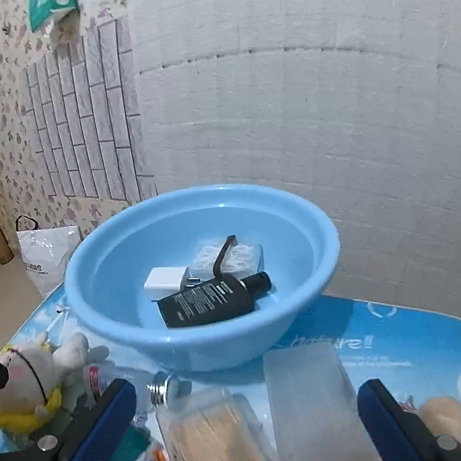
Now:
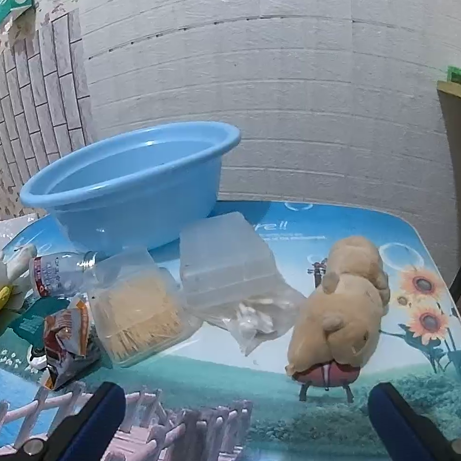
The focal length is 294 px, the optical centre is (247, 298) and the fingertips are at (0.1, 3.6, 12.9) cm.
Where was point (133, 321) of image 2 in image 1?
out of view
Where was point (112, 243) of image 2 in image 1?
[185, 362]
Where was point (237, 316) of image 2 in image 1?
out of view
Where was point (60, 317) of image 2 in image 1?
out of view
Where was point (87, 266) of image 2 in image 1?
[157, 390]
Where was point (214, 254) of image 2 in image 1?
[308, 416]
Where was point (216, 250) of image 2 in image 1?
[311, 411]
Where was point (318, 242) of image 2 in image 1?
[403, 370]
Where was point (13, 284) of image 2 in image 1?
[63, 383]
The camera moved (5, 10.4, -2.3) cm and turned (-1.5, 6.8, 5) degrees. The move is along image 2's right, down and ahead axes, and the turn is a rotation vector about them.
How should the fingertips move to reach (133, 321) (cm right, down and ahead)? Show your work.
In image 1: out of view, so can't triangulate
Depth by eye ≈ 18.3 cm
Right of the camera ≈ -7.5 cm
Down from the camera ≈ 1.5 cm
From the fingertips = (right, down, depth) - fingertips = (-7.5, 1.5, 18.3) - (0.1, 3.6, 12.9) = (-7.6, -2.1, 5.4) cm
Between the fingers? no
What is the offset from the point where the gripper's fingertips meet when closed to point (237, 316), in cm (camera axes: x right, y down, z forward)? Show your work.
In image 1: out of view, so can't triangulate
Depth by eye ≈ 18.6 cm
Right of the camera = (x - centre x) * depth / focal length = (237 - 247) * 18.6 / 294 = -0.6 cm
Down from the camera = (y - centre y) * depth / focal length = (316 - 298) * 18.6 / 294 = 1.1 cm
From the fingertips = (right, down, depth) - fingertips = (-0.6, 1.1, 18.6) - (0.1, 3.6, 12.9) = (-0.7, -2.5, 5.7) cm
Between the fingers? no
